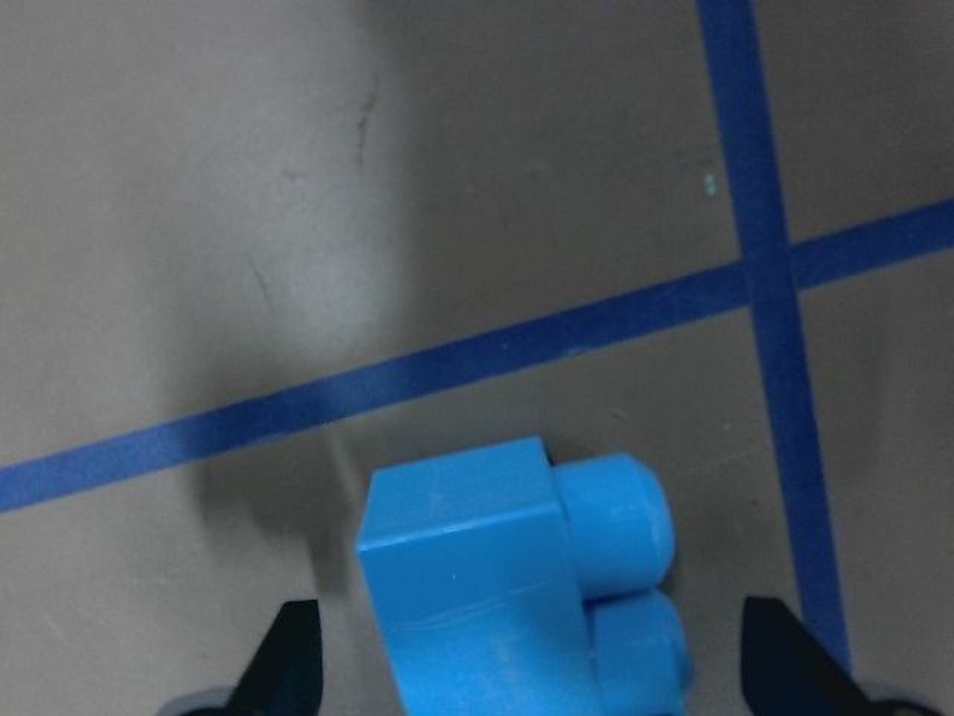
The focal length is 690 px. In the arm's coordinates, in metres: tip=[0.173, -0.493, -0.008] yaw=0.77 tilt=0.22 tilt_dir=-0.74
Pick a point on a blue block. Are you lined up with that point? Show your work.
Blue block: pixel (492, 548)
Going straight down, the gripper lands at: (533, 601)
Gap right in the image ≈ -0.010 m
Gap up in the image ≈ 0.038 m
Image right, in the arm's axes = (cos(yaw), sin(yaw)) = (cos(0.77), sin(0.77)) = (0.718, 0.696)
Image up, in the arm's axes = (-sin(yaw), cos(yaw)) = (-0.696, 0.718)
Move = gap right × image right + gap up × image up = -0.010 × (0.718, 0.696) + 0.038 × (-0.696, 0.718) = (-0.034, 0.020) m
Target = tip + move = (0.173, -0.493) + (-0.034, 0.020) = (0.139, -0.473) m
Distance to move = √((-0.034)² + 0.020²) = 0.039 m
Lined up (within 0.02 m)? 0.039 ≥ 0.02, so no
